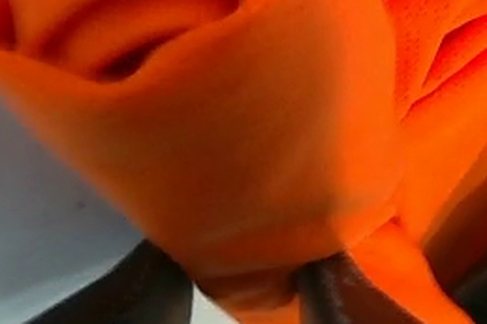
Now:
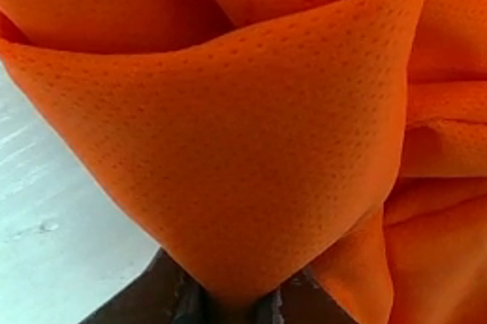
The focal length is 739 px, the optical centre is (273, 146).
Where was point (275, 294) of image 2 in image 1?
on the gripper
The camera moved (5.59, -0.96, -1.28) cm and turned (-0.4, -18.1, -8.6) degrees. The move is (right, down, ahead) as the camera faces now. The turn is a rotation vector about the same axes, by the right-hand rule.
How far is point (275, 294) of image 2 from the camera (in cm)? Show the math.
Same point in image 1: it moves with the camera, so can't triangulate
Depth: about 10.3 cm
